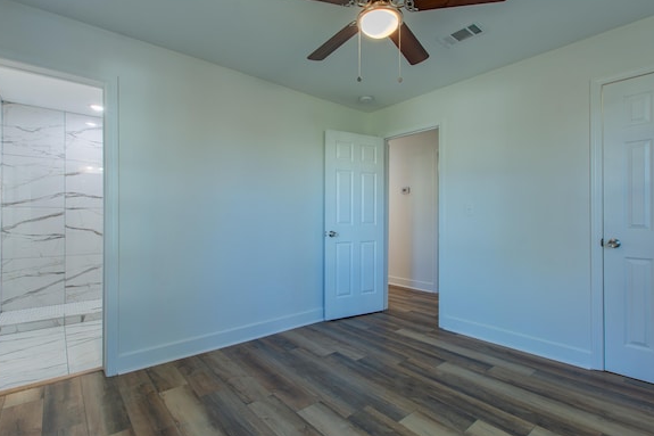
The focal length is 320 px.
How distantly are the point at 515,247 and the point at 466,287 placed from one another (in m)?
0.63

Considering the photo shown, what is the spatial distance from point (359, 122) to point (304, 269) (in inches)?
80.4

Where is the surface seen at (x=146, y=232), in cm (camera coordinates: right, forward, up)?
(-145, 259, -12)

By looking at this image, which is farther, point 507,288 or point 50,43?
point 507,288

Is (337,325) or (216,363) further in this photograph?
(337,325)

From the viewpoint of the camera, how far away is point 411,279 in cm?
540

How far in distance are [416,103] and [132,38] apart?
9.12ft

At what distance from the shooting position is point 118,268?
8.11 feet

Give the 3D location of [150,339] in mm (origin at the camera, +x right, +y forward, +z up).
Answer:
(-1417, 2601, -980)

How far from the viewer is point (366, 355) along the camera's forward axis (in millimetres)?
2748

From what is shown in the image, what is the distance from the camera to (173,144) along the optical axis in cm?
273

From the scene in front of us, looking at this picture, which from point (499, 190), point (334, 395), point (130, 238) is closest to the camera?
point (334, 395)

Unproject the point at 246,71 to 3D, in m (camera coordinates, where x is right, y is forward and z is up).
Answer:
(-0.76, 3.06, 1.39)

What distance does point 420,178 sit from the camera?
17.4 ft

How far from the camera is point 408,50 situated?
202cm

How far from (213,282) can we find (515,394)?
8.21 feet

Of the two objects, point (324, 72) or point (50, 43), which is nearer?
point (50, 43)

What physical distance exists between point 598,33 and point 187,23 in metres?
3.07

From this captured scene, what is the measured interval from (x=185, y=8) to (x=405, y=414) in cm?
296

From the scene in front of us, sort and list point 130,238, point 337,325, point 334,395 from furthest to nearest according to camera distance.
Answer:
point 337,325 > point 130,238 > point 334,395

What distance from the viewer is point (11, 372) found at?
248 centimetres

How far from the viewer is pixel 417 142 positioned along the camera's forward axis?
533 cm

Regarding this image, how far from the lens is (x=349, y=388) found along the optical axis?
222cm
